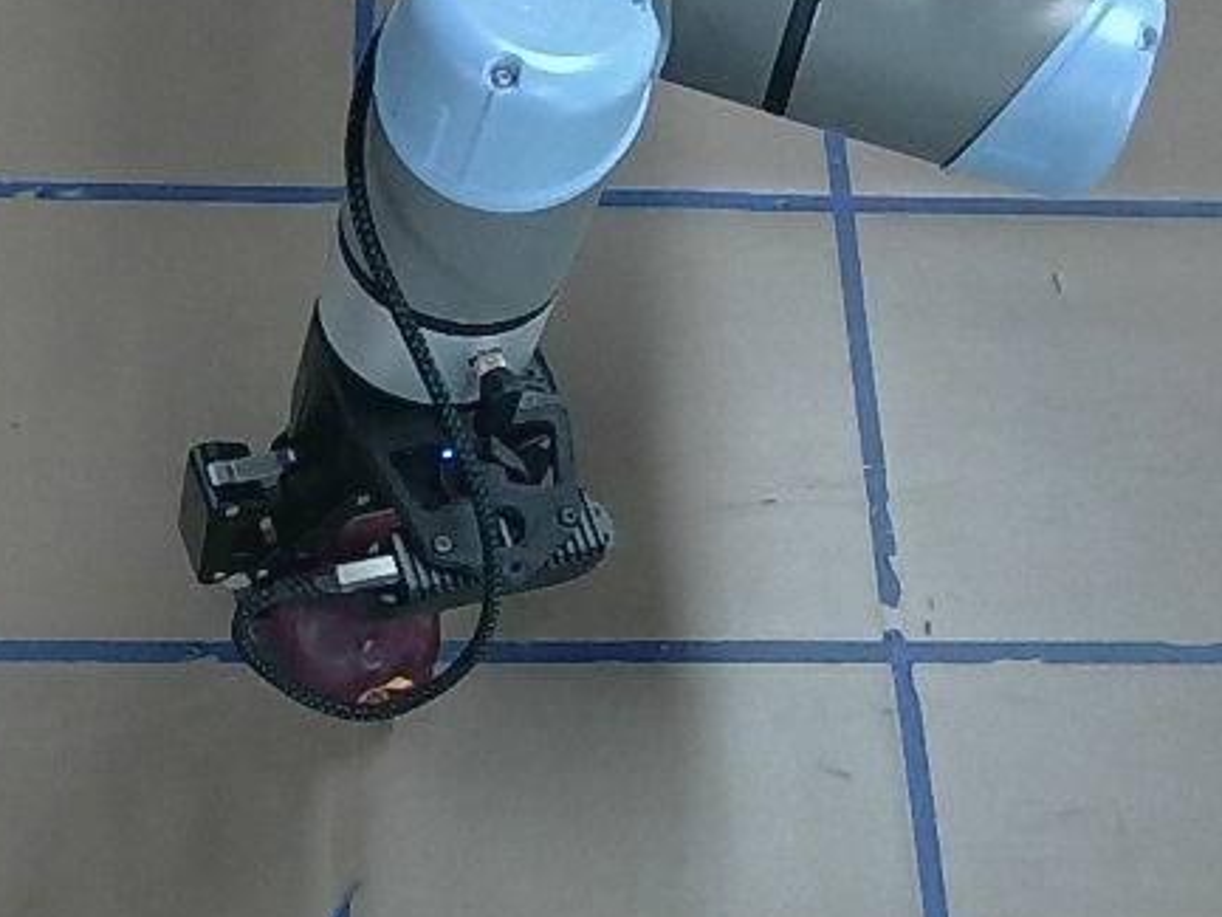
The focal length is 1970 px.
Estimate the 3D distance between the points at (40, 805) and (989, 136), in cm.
47.0
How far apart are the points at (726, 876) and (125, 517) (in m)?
0.305
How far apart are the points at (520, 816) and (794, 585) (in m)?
0.163
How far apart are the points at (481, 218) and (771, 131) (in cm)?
45.9
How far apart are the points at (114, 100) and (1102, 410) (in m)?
0.509
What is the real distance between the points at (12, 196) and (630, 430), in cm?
32.4
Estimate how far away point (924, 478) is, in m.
0.910
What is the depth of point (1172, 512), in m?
0.906
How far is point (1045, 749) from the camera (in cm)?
84.5
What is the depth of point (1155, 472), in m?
0.915
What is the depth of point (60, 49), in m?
1.008
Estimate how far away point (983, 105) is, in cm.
60.8
